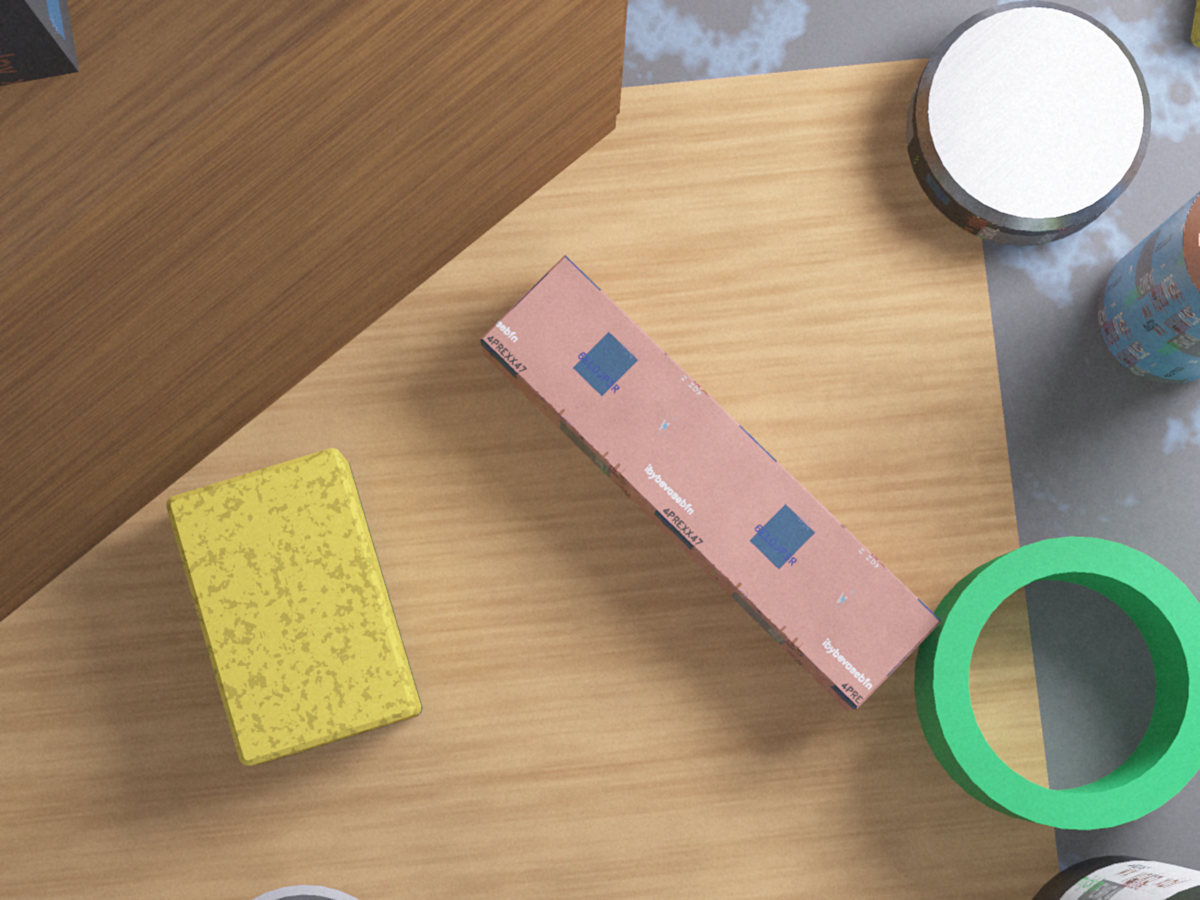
### What's the camera's distance to the sponge located at (293, 607) (cm)? Tell me briefly.
About 83.8 centimeters.

### Depth estimate for the spot at (358, 277), please. I need it in cm. Tell me briefly.
That's 80.8 centimeters.

### How far does the camera sit from the box located at (708, 484) (cm)? Tell me briefly.
Roughly 84.5 centimeters from the viewpoint.

### Along the viewing direction, how far away is the spot at (1183, 210) (cm)? Tell me briefly.
Roughly 77.9 centimeters.

### Distance of the spot at (645, 555) from the lens (cm)? Tell me briefly.
88.1 centimeters or so.

